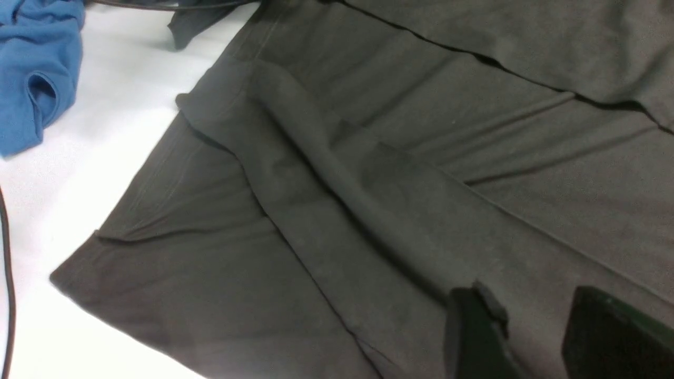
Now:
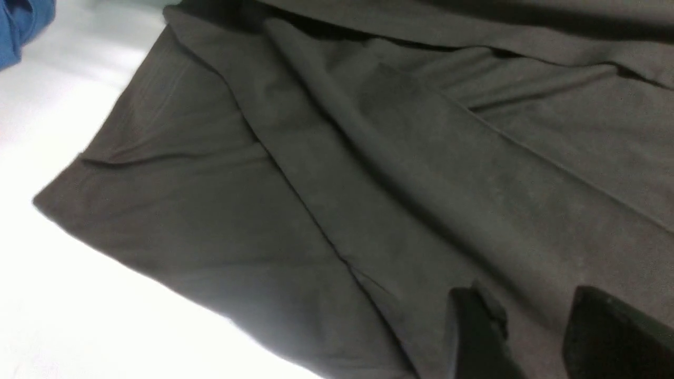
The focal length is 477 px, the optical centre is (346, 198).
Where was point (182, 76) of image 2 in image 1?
[195, 155]
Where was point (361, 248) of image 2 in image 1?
[367, 319]
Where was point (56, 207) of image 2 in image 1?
[72, 283]
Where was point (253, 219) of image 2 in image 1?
[261, 292]
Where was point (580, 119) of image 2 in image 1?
[570, 191]
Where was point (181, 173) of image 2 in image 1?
[193, 248]
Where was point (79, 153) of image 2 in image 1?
[95, 231]
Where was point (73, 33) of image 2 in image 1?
[93, 117]
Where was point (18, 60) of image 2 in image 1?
[39, 141]
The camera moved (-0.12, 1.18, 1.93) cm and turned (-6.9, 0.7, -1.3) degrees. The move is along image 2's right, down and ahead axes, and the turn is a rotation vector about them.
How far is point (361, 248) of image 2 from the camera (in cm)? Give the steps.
Same point in image 1: (367, 319)
Lens distortion: small
Without the rotation = (367, 319) rotated by (6.9, -0.7, 1.3) degrees = (359, 260)
Disparity in y = 260 - 248 = 12 px
Pixels from centre = 260 - 198 = 62 px
Depth = (focal length * move down - pixels from centre * move ahead) / disparity = (477 * 1.18 - 62 * 1.93) / 12 = (562.86 - 119.66) / 12 = 443.2 / 12 = 36.9 cm
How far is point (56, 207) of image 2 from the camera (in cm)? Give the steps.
Same point in image 1: (72, 283)
Lens distortion: small
Without the rotation = (72, 283) rotated by (6.9, -0.7, 1.3) degrees = (67, 219)
Disparity in y = 219 - 207 = 12 px
Pixels from centre = 219 - 198 = 21 px
Depth = (focal length * move down - pixels from centre * move ahead) / disparity = (477 * 1.18 - 21 * 1.93) / 12 = (562.86 - 40.53) / 12 = 522.33 / 12 = 43.5 cm
